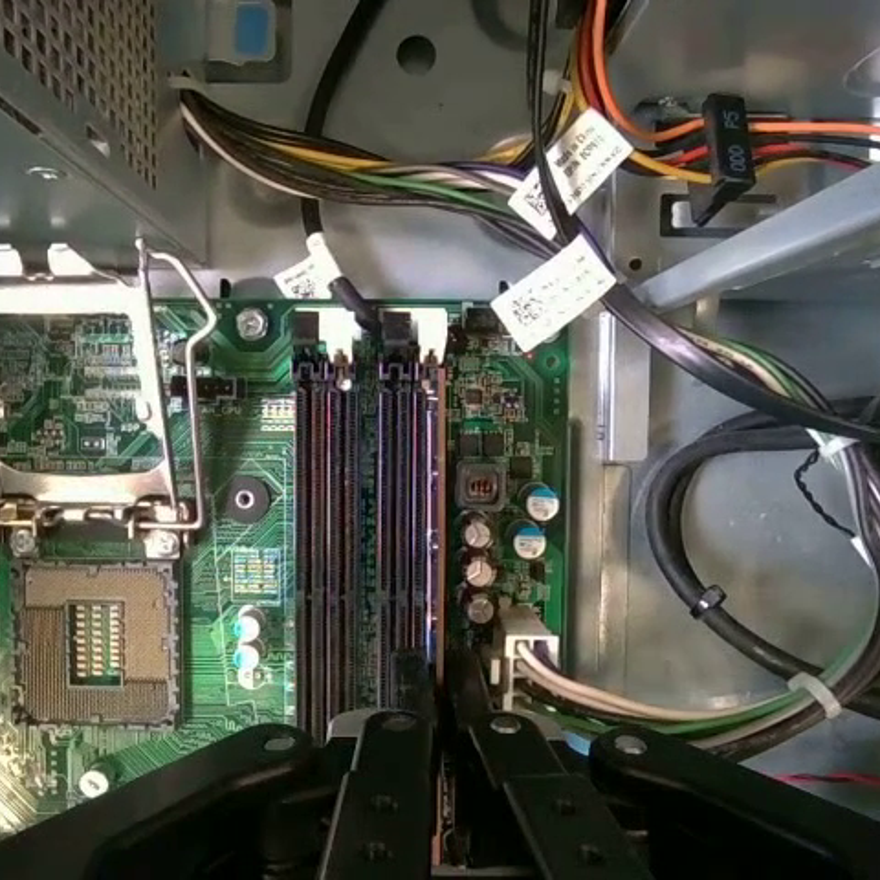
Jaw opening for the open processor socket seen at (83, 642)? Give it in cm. 4.0 centimetres
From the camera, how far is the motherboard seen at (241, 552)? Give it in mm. 182 millimetres
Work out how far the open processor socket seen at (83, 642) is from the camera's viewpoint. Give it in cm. 18.2 centimetres
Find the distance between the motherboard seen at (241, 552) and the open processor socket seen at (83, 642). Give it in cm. 4.6 centimetres
